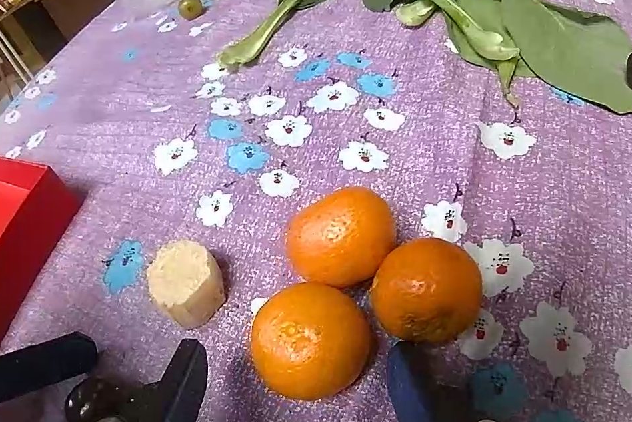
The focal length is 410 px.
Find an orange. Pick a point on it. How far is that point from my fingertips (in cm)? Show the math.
Where the fingertips would meet: pixel (297, 354), depth ≈ 12.9 cm
Orange: pixel (309, 340), depth ≈ 10.7 cm
Forward = object depth - fingertip depth = 10.7 - 12.9 = -2.2 cm
Right of the fingertips ≈ 0.3 cm
Down from the fingertips ≈ -1.0 cm
Straight-line distance = √(forward² + right² + down²) = √((-2.2)² + 0.3² + (-1.0)²) = 2.4 cm
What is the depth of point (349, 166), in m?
0.172
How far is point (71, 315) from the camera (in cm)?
17.4
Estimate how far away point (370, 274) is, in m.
0.125
